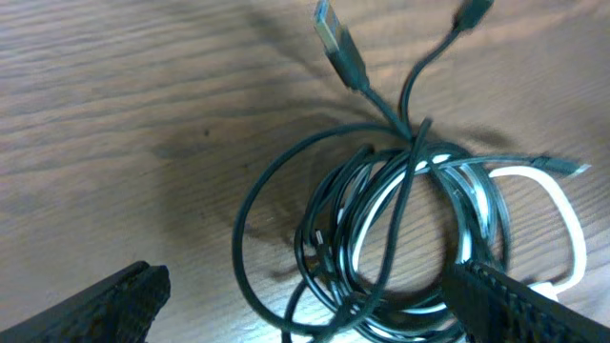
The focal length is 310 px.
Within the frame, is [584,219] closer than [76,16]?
No

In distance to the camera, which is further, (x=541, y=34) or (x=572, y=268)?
(x=541, y=34)

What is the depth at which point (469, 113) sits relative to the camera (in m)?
0.213

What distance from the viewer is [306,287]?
0.585 feet

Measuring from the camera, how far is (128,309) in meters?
0.079

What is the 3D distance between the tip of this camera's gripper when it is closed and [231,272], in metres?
0.093

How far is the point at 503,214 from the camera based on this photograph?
201mm

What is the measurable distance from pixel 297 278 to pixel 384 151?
0.091 metres

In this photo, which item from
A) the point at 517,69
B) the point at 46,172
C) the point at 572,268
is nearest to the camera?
the point at 46,172

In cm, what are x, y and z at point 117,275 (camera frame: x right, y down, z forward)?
(-5.0, 2.7, 8.1)

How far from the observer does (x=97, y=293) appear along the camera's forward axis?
7.2 cm

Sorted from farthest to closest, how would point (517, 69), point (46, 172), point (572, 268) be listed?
point (517, 69)
point (572, 268)
point (46, 172)

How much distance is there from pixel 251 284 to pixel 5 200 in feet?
0.462

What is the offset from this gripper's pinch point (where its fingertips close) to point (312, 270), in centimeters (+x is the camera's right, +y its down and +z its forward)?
(0.3, 2.3, 8.4)

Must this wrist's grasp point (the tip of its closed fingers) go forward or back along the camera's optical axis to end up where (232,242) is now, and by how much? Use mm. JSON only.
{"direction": "forward", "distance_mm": 82}

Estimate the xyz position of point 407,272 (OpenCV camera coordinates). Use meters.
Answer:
(0.061, 0.062, 0.188)

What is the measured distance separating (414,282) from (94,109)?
0.217 m

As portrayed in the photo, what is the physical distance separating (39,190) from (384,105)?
0.683 feet

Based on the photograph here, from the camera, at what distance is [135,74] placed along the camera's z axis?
0.188 m

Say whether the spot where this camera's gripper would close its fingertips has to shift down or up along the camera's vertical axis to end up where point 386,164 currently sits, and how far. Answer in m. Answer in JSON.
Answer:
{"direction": "up", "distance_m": 0.038}

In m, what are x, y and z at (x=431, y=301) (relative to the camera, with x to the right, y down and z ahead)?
(0.074, 0.078, 0.185)

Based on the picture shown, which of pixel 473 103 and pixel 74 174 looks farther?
pixel 473 103

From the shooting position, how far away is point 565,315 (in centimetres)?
6.1

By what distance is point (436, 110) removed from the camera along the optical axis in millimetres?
210

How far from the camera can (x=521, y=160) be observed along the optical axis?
20.9cm

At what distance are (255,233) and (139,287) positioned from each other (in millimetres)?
97

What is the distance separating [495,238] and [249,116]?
17.4 cm
